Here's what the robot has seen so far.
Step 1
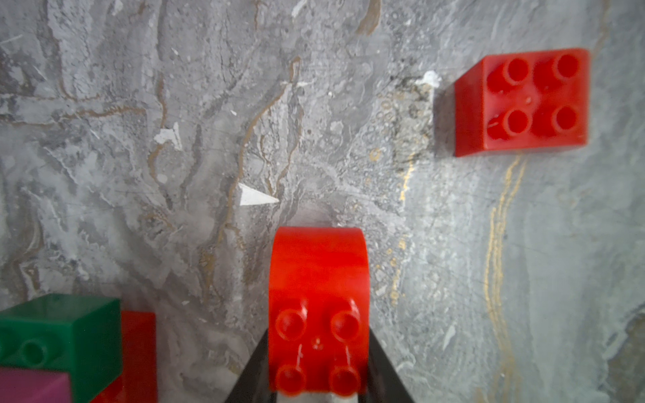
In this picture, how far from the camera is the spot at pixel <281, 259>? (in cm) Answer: 7 cm
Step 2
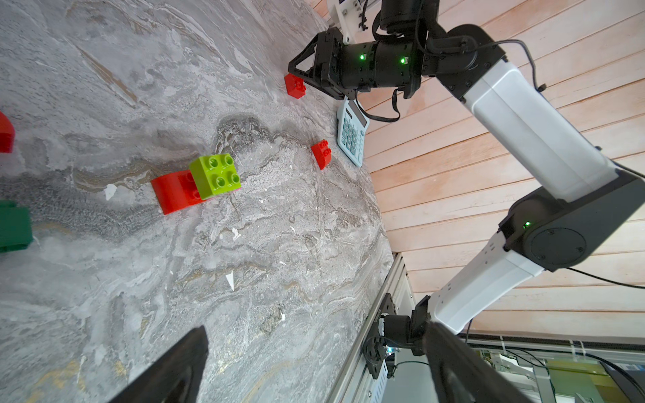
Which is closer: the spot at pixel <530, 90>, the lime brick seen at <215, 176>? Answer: The lime brick seen at <215, 176>
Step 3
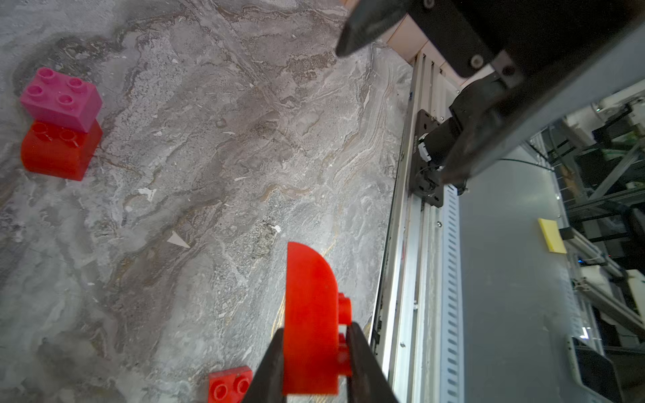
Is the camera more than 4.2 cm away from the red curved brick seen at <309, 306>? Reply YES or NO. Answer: YES
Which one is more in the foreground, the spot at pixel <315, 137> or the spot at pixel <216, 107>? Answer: The spot at pixel <216, 107>
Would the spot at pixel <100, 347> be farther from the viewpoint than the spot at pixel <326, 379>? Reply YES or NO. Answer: YES
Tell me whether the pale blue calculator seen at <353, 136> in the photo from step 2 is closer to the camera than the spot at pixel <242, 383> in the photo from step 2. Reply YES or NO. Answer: NO
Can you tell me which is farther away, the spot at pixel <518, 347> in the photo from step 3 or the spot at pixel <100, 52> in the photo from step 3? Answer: The spot at pixel <518, 347> in the photo from step 3
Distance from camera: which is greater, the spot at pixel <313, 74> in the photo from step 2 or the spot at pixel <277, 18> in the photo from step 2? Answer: The spot at pixel <277, 18> in the photo from step 2
